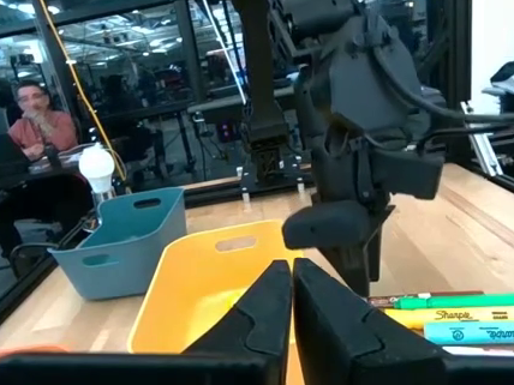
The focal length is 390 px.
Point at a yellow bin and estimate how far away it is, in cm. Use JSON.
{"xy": [214, 260], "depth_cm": 43.9}
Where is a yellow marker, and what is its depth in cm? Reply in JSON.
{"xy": [441, 314], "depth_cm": 33.1}
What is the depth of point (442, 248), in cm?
46.9
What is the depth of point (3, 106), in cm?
341.0
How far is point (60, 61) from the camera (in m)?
2.991
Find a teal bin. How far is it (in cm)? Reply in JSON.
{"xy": [111, 265], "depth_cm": 46.2}
